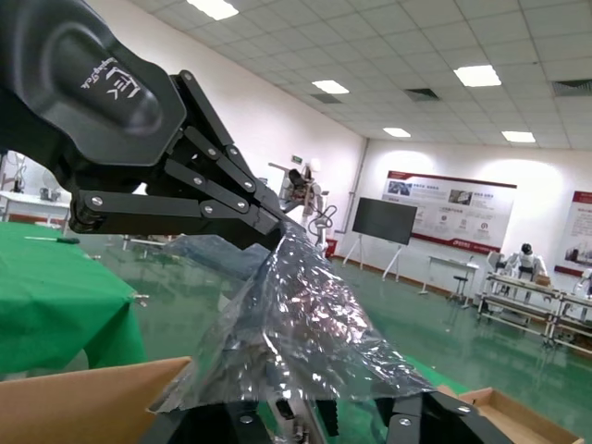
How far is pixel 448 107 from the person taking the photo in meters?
7.190

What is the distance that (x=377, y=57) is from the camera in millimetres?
5996

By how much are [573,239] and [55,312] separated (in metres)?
8.899

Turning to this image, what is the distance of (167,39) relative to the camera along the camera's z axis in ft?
22.511

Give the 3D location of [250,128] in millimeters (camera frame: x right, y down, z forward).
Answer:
(-1103, -2224, 8373)

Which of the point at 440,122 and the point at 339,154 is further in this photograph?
the point at 339,154

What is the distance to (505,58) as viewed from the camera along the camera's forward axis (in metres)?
5.095

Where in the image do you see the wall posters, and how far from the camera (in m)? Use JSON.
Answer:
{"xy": [453, 199], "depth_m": 8.801}

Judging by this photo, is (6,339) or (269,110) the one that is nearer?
(6,339)

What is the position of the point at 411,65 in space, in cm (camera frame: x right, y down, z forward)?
(186.4, -262.3, 593.4)

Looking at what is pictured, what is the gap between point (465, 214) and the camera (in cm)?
858.5

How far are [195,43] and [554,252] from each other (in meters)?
8.500

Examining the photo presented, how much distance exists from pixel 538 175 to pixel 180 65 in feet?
26.014

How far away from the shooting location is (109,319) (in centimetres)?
124.2

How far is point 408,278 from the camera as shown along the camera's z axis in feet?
29.046

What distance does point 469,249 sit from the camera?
8.414m

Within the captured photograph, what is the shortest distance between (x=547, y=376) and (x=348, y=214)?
6.727 meters

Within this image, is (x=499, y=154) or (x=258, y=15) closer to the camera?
(x=258, y=15)
